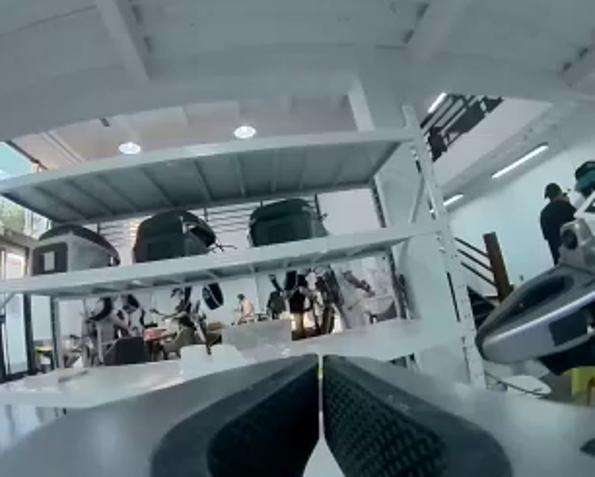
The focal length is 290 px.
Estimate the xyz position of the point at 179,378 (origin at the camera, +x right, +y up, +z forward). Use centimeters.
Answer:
(-45.1, -53.9, 104.6)

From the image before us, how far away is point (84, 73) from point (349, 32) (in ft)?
6.371

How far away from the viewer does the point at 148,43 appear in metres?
1.601

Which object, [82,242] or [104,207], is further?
[104,207]

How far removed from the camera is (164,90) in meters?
1.731

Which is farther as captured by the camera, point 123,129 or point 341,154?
point 123,129

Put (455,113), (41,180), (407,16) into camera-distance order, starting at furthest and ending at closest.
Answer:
(455,113) > (407,16) > (41,180)

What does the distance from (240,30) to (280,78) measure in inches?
16.87

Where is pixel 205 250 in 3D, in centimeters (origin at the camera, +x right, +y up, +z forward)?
(-42.2, -5.6, 132.1)

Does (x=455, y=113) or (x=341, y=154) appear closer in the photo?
(x=341, y=154)

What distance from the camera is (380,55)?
6.496ft

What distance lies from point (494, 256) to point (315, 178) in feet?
11.021

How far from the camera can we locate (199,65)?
70.82 inches

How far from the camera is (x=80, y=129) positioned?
5.116 meters

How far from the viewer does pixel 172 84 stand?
1755 millimetres

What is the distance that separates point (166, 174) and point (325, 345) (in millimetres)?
1061

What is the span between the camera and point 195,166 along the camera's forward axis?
1.220 m

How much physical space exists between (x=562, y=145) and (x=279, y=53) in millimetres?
4567

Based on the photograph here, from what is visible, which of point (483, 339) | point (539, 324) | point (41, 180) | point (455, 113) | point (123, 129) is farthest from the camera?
point (123, 129)

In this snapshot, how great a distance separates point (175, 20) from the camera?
4.866 ft

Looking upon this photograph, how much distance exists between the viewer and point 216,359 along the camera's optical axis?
106.0cm

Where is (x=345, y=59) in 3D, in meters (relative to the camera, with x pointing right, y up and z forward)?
(0.343, 1.322, 1.928)

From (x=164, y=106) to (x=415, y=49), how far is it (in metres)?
1.924
